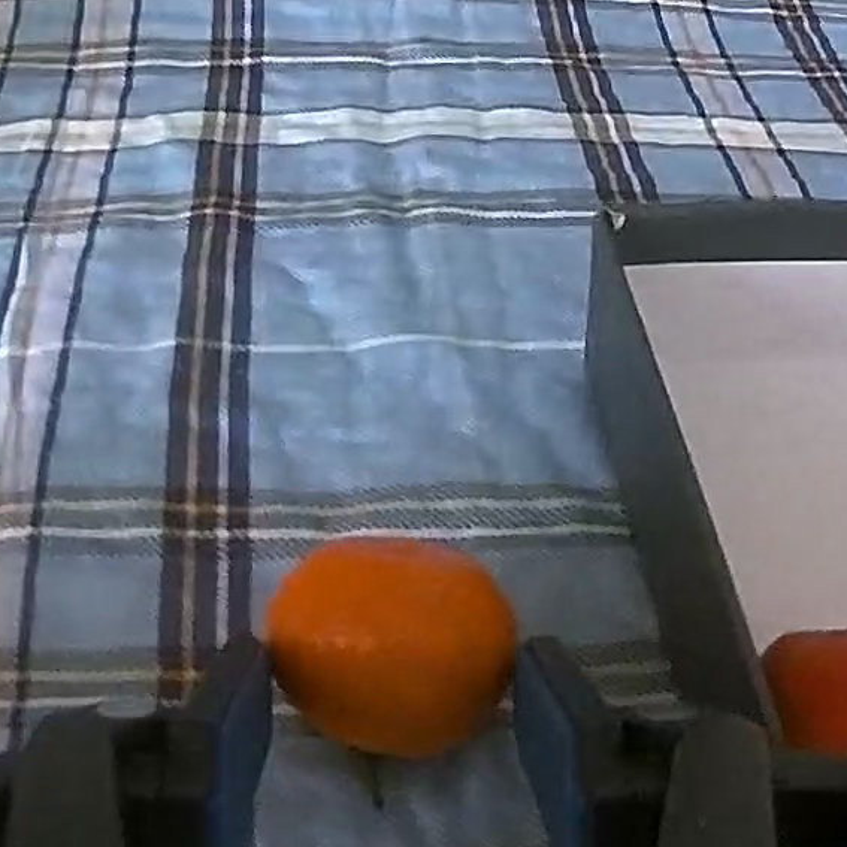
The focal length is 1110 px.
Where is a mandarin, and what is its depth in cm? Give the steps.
Position in the image: (390, 647)
Endpoints: (363, 753), (413, 537)
Apparent size = √((413 - 363)² + (753 - 537)²) = 222 px
Physical size ≈ 3.1 cm
Depth = focal length × physical size / apparent size = 1110 × 3.1 / 222 = 15.5 cm
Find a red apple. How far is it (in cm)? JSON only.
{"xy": [843, 677], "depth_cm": 14.8}
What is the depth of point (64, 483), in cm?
21.8
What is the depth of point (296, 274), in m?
0.265
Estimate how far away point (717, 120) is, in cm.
31.9
